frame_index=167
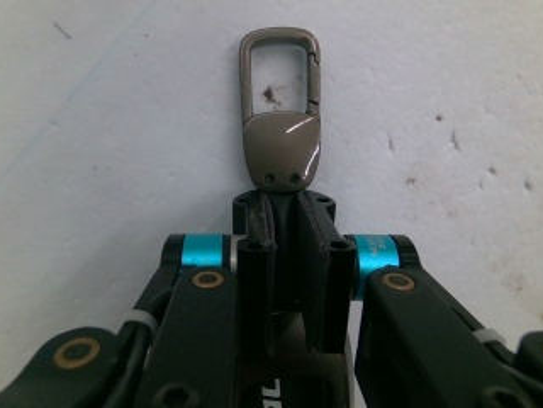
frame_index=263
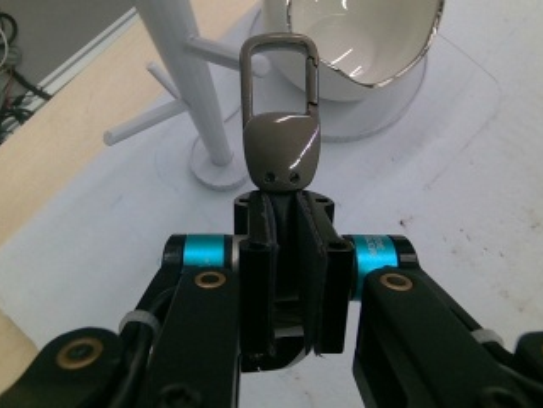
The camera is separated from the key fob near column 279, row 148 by 11.9 cm.
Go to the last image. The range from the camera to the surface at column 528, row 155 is 35.0 cm.
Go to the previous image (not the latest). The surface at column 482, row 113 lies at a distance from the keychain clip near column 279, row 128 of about 7.1 cm.
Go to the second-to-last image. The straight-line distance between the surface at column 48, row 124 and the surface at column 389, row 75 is 9.7 cm.
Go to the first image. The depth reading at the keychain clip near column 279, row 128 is 8.6 cm.
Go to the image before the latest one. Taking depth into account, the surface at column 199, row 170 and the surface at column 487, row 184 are 9.1 cm apart.
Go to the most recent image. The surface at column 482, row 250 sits 33.3 cm from the camera.
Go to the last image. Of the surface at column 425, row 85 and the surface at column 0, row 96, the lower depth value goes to the surface at column 425, row 85.
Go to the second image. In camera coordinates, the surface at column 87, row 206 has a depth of 32.5 cm.
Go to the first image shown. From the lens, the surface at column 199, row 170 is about 10.4 cm away.
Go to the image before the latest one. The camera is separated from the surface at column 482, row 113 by 11.7 cm.
